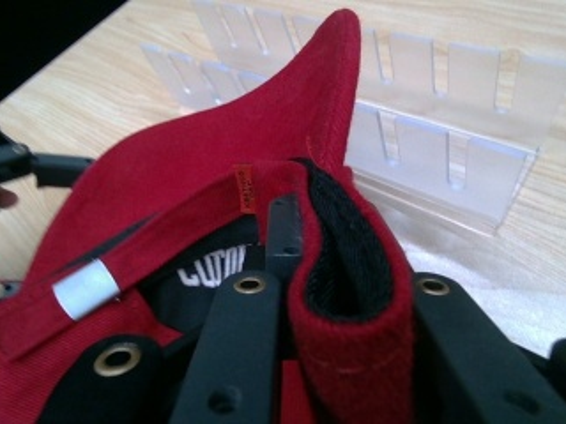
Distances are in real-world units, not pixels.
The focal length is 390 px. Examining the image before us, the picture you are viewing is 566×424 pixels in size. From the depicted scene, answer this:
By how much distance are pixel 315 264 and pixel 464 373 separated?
34 millimetres

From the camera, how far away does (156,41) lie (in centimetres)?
44.2

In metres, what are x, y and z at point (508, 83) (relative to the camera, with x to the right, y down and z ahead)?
(0.165, -0.094, 0.277)

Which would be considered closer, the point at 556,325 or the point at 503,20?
the point at 556,325

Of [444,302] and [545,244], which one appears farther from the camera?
[545,244]

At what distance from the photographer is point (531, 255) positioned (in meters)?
0.21

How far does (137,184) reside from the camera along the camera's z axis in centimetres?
19.4

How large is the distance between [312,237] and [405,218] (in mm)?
172

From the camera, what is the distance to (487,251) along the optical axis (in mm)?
217

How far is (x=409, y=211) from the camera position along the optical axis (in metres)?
0.24

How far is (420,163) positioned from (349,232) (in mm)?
150

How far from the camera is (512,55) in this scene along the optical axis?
0.29 metres

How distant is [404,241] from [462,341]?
179mm

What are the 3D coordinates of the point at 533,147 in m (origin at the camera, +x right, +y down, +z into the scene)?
(0.161, -0.041, 0.243)

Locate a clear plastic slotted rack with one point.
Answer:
[444,113]

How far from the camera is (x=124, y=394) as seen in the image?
5.4cm

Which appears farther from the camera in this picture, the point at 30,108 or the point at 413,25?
the point at 30,108

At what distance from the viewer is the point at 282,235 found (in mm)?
92
